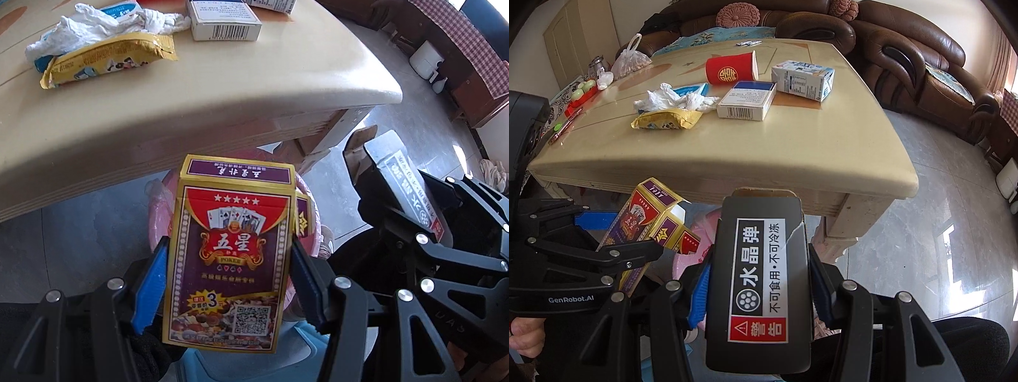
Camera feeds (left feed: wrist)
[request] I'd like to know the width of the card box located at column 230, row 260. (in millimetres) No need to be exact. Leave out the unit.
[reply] 58
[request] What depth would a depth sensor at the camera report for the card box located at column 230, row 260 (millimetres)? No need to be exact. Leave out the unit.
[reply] 102
